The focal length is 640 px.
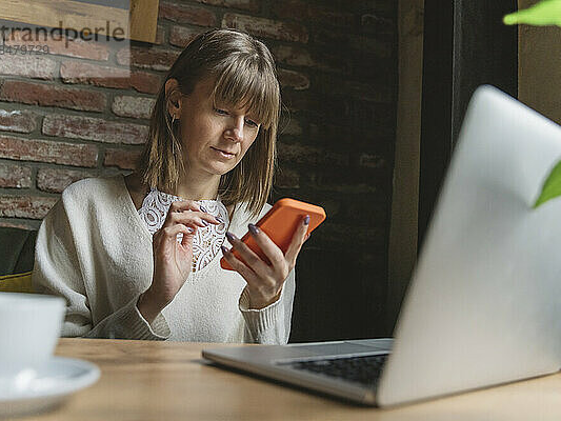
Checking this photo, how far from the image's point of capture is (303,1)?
87.9 inches

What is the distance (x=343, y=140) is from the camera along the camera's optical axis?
7.36 ft

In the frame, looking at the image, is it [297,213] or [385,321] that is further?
[385,321]

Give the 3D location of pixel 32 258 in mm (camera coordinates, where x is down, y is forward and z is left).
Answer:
(121, 1630, 629)

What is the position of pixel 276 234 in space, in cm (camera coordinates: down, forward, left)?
(4, 103, 1)

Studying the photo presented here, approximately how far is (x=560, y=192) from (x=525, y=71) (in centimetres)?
116

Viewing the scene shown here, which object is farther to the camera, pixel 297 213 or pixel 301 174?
pixel 301 174

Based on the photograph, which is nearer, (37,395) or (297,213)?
(37,395)

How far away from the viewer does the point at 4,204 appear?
75.1 inches

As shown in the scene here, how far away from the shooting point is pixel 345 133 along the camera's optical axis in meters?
2.25

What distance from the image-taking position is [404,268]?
82.3 inches

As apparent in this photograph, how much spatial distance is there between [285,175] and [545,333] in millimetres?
1592

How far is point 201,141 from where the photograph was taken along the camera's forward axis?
4.50ft

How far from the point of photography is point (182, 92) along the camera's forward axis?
1425 mm

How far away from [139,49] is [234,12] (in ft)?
1.13

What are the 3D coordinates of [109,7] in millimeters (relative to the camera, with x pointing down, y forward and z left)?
(-643, 2039, 541)

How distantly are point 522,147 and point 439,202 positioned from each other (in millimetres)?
102

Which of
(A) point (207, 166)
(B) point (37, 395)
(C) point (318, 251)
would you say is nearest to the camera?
(B) point (37, 395)

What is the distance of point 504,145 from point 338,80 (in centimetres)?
185

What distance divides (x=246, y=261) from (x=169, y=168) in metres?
0.46

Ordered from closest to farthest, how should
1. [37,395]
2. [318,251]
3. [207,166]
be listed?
[37,395]
[207,166]
[318,251]

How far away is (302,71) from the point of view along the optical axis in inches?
87.1

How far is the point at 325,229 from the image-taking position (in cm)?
219
